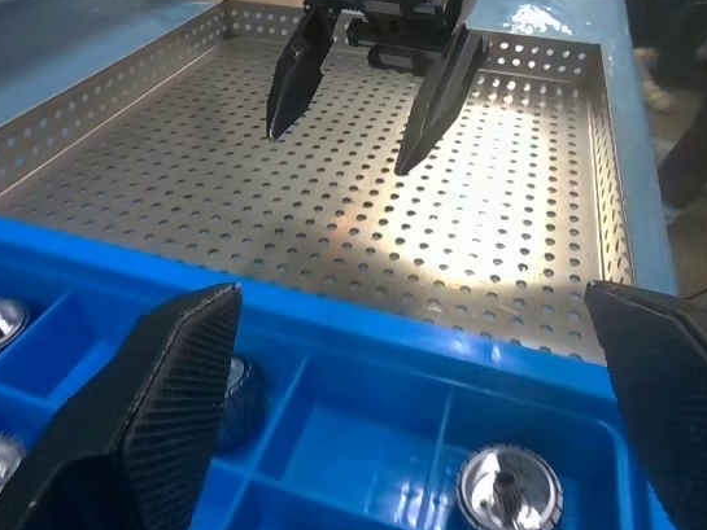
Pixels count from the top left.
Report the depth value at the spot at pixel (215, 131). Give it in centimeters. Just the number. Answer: 41.8
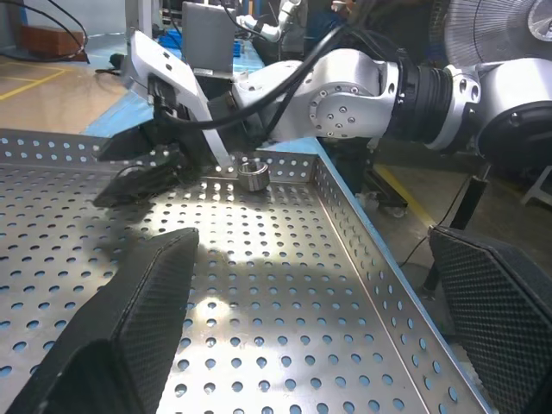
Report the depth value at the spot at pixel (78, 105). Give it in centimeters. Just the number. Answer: 57.6
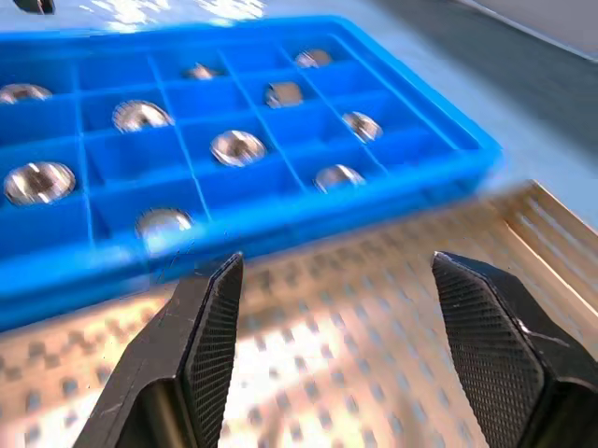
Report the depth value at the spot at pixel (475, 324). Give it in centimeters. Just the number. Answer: 8.0
